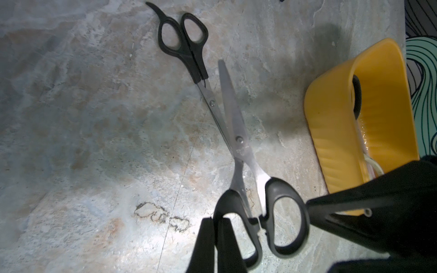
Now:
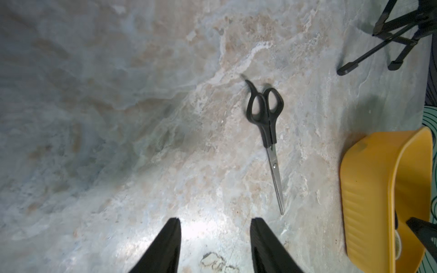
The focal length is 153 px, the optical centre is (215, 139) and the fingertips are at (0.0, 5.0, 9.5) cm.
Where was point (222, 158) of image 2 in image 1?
[139, 97]
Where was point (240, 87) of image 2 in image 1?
[148, 16]
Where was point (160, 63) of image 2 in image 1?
out of view
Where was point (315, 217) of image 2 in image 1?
[282, 161]
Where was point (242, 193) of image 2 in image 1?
[176, 136]
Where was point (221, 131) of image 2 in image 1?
[132, 66]
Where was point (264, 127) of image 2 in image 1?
[186, 59]
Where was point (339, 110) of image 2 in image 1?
[290, 42]
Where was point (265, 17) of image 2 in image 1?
out of view
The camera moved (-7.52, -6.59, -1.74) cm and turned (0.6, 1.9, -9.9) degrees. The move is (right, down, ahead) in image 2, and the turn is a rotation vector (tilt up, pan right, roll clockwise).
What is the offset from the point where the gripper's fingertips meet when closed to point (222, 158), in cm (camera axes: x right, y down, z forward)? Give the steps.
Match in image 1: (139, 97)
Lens distortion: small
With the camera's turn undone = (139, 97) rotated by (-0.6, -1.9, 9.9) degrees = (141, 85)
Shift in x = 141 − 222 = -81 px
Pixels from centre = 141 − 215 = -74 px
Depth = (focal length × move right − pixels from centre × move ahead) ÷ shift = (153 × (-7.52) − (-74) × (-1.74)) ÷ (-81) = (-1150.56 − 128.76) ÷ (-81) = -1279.32 ÷ (-81) = 15.8 cm
Right of the camera = (x − centre x) × depth ÷ focal length = (222 − 215) × 15.8 ÷ 153 = 0.7 cm
Down from the camera = (y − centre y) × depth ÷ focal length = (158 − 139) × 15.8 ÷ 153 = 2.0 cm
From the fingertips = (right, down, depth) − fingertips = (0.7, 2.0, 15.8) − (0.0, 5.0, 9.5) = (0.7, -3.0, 6.3) cm
Would the fingertips close on that exact spot? no
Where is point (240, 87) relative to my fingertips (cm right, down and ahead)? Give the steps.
Match in image 1: (148, 16)
Lens distortion: small
With the camera's turn undone = (148, 16) rotated by (-0.6, -1.9, 9.9) degrees = (165, 7)
Shift in y = 7 − 87 = -80 px
Pixels from centre = 7 − 139 = -132 px
Depth = (focal length × move down − pixels from centre × move ahead) ÷ shift = (153 × (-6.59) − (-132) × (-1.74)) ÷ (-80) = (-1008.27 − 229.68) ÷ (-80) = -1237.95 ÷ (-80) = 15.5 cm
Right of the camera ≈ 2.5 cm
Down from the camera ≈ -4.9 cm
From the fingertips = (right, down, depth) − fingertips = (2.5, -4.9, 15.5) − (0.0, 5.0, 9.5) = (2.5, -9.9, 6.0) cm
Would the fingertips close on that exact spot? no
